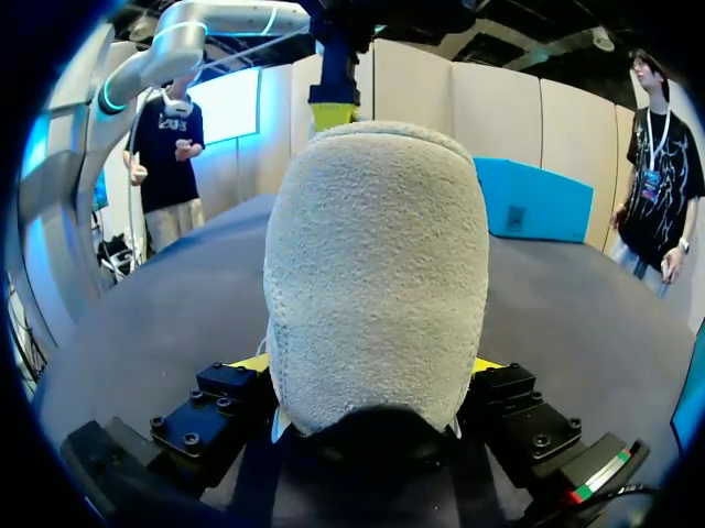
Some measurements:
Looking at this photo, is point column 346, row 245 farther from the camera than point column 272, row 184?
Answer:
no
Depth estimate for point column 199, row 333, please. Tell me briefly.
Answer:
Maybe 14.9 centimeters.
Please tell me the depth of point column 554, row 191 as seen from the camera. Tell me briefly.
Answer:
Looks like 32.6 centimeters.
